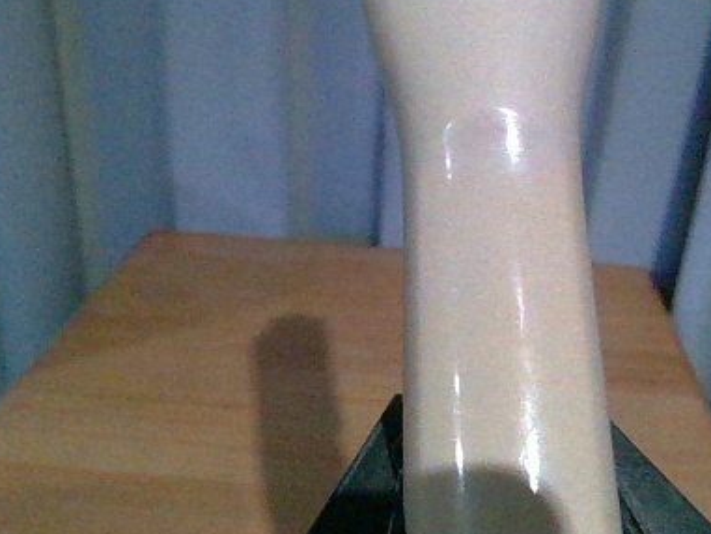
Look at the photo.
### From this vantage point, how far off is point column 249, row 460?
Roughly 47.4 cm

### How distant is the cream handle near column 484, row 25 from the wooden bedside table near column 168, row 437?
Roughly 44.8 cm

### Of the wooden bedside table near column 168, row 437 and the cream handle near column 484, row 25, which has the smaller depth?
The cream handle

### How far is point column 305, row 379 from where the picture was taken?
Roughly 54.4 cm

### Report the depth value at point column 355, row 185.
Roughly 71.4 cm

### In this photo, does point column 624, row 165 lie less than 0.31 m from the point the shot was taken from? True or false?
False

